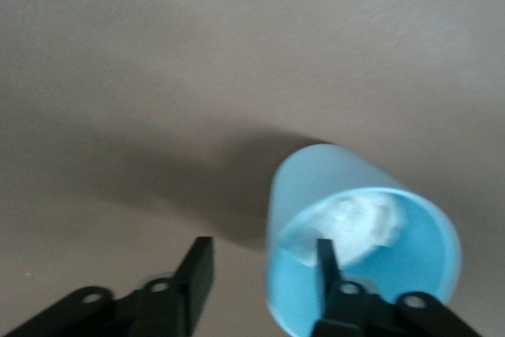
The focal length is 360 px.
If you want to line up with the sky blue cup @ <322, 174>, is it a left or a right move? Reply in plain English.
Relative to the end effector, the sky blue cup @ <322, 174> falls on the right.

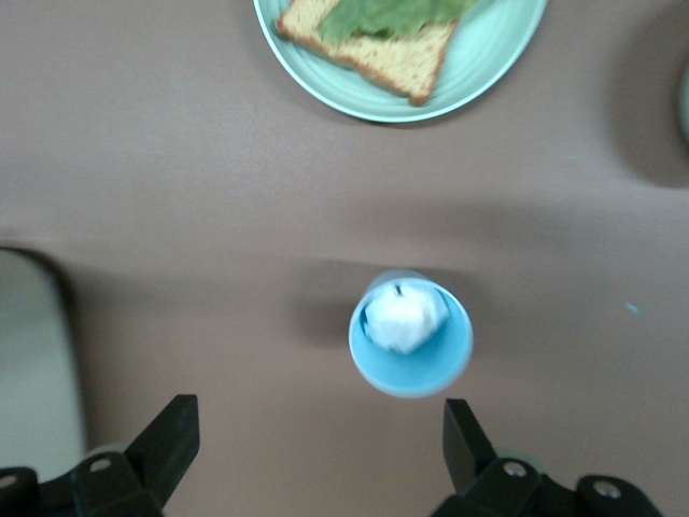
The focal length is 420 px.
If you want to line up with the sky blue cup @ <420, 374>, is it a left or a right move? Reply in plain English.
Relative to the end effector, the sky blue cup @ <420, 374> falls on the right.

